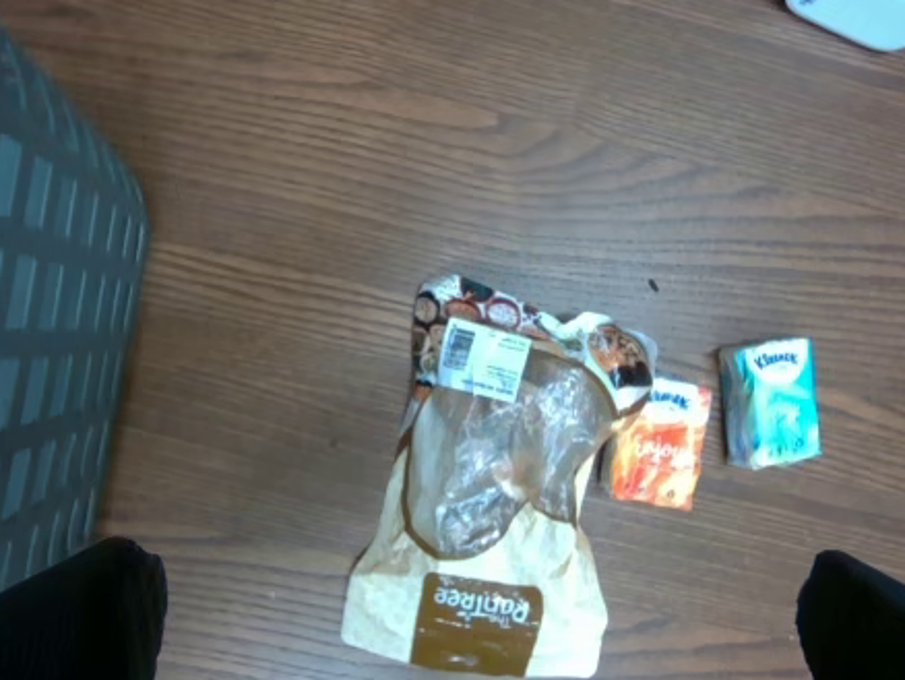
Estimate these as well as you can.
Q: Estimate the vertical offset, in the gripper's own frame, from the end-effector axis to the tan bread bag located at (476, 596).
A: down: 21.9 centimetres
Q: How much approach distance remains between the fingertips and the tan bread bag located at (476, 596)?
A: 20.3 centimetres
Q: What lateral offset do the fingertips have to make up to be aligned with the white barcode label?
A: right: 0.4 centimetres
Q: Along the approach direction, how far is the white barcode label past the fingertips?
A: 26.7 centimetres
